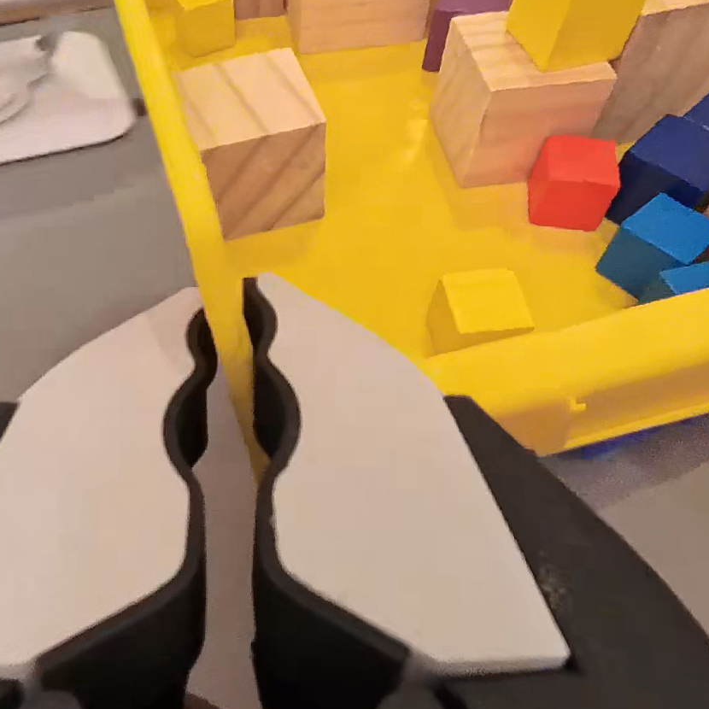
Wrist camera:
1. Does point (243, 558) appear closer to the camera than point (642, 461) in this picture?
A. Yes B. No
A
2. Does point (170, 448) appear closer to the camera than point (213, 235) in this picture?
A. Yes B. No
A
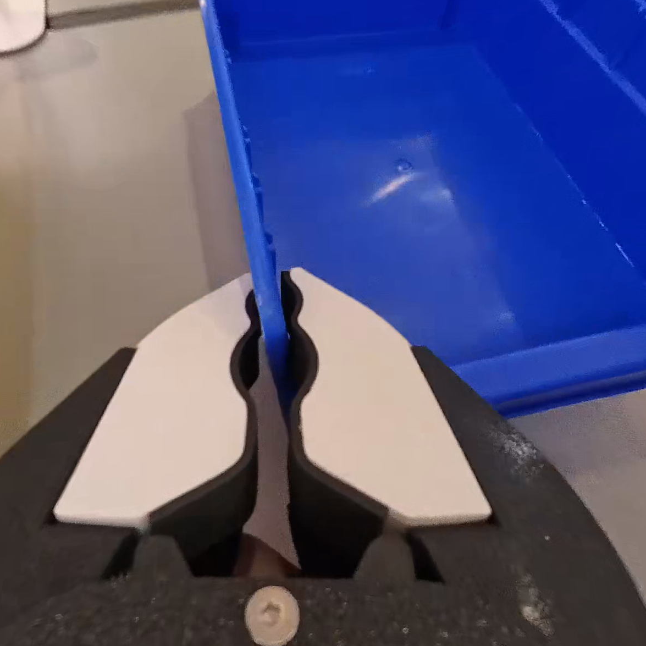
3. Does point (167, 301) appear closer to the camera than point (480, 81) in this picture?
A. No B. Yes
B
4. Does point (360, 326) appear closer to the camera than point (623, 72) in this picture?
A. Yes B. No
A
